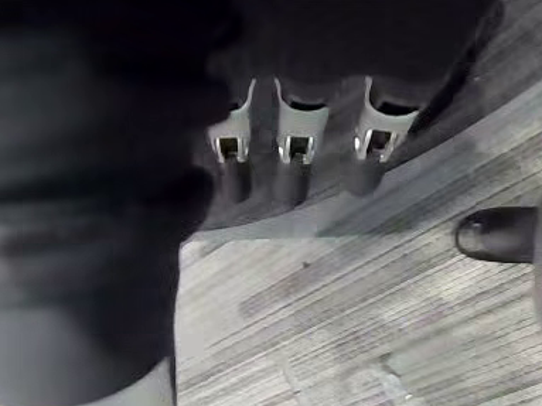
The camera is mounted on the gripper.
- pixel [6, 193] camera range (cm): 5.0
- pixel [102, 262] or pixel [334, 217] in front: pixel [102, 262]
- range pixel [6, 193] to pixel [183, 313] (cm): 75.3
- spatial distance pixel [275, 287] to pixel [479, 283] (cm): 29.8
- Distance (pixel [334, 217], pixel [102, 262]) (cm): 58.7
